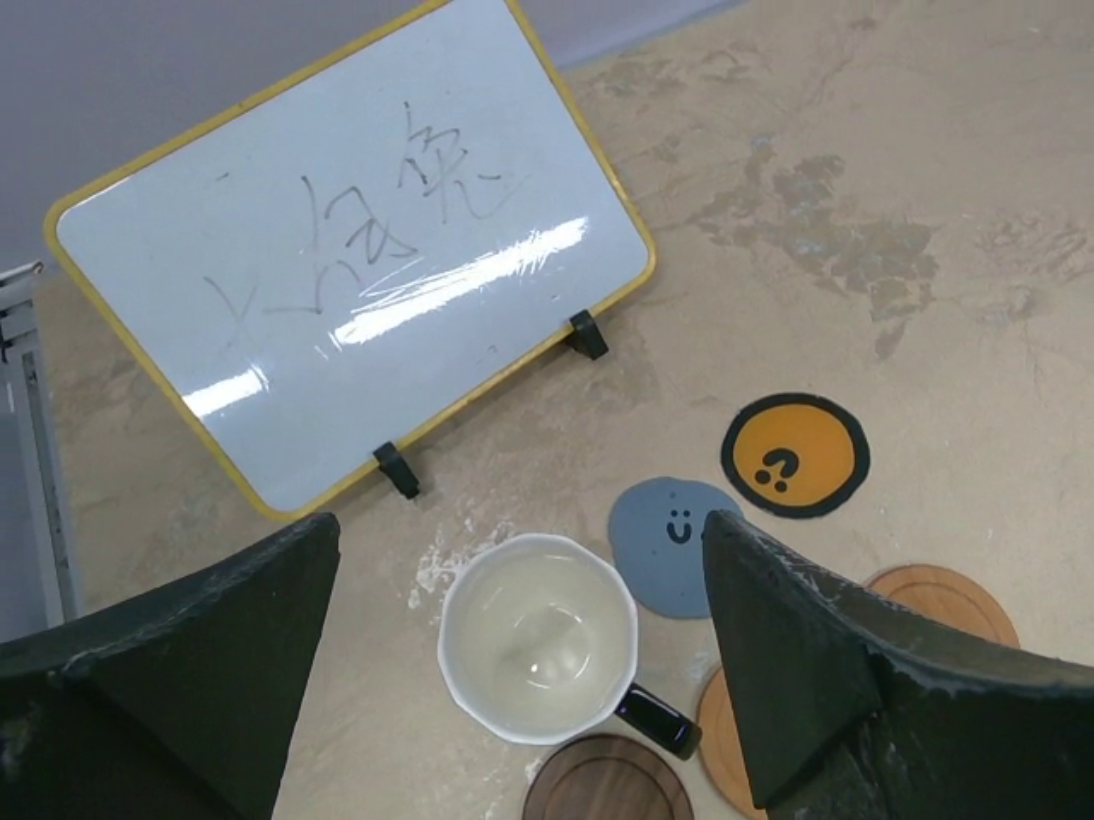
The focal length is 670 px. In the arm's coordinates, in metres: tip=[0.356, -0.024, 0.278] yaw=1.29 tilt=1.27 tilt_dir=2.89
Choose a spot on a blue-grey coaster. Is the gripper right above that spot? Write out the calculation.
Blue-grey coaster: at (655, 521)
Where the gripper would land: (574, 647)
Gap right in the picture: about 0.050 m
Gap up in the picture: about 0.072 m
Picture right, in the arm's axes = (cos(yaw), sin(yaw)) = (cos(1.29), sin(1.29)) = (0.277, 0.961)
Picture up, in the arm's axes = (-sin(yaw), cos(yaw)) = (-0.961, 0.277)
Move = gap right * picture right + gap up * picture up = 0.050 * (0.277, 0.961) + 0.072 * (-0.961, 0.277) = (-0.055, 0.068) m
Target = tip + move = (0.356, -0.024) + (-0.055, 0.068) = (0.301, 0.044) m
Length of the move = sqrt((-0.055)^2 + 0.068^2) = 0.087 m
Lined up (within 0.02 m)? 0.087 >= 0.02, so no
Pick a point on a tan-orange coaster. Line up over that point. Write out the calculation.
Tan-orange coaster: at (941, 593)
Where the gripper would land: (574, 647)
Gap right in the picture: about 0.210 m
Gap up in the picture: about 0.025 m
Picture right, in the arm's axes = (cos(yaw), sin(yaw)) = (cos(1.29), sin(1.29)) = (0.277, 0.961)
Picture up, in the arm's axes = (-sin(yaw), cos(yaw)) = (-0.961, 0.277)
Move = gap right * picture right + gap up * picture up = 0.210 * (0.277, 0.961) + 0.025 * (-0.961, 0.277) = (0.034, 0.209) m
Target = tip + move = (0.356, -0.024) + (0.034, 0.209) = (0.390, 0.185) m
Length of the move = sqrt(0.034^2 + 0.209^2) = 0.212 m
Lined up to begin with (within 0.02 m)? 0.212 >= 0.02, so no
